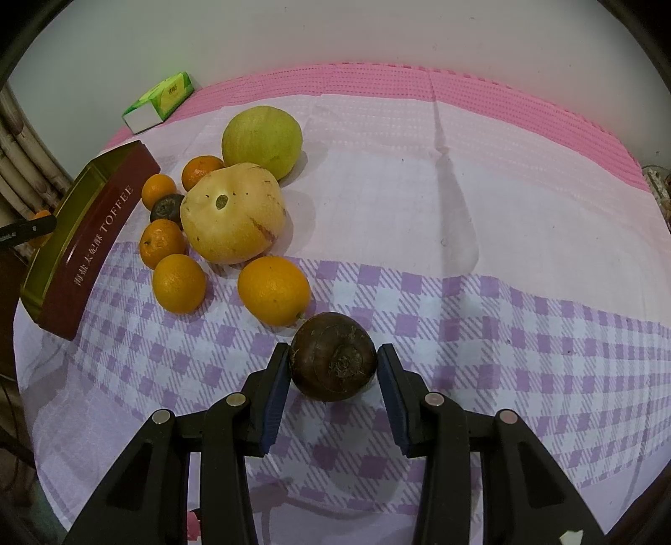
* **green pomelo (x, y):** x=262, y=141
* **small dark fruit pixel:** x=167, y=206
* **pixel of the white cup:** White cup not visible
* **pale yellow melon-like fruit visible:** Y
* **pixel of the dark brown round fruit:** x=334, y=356
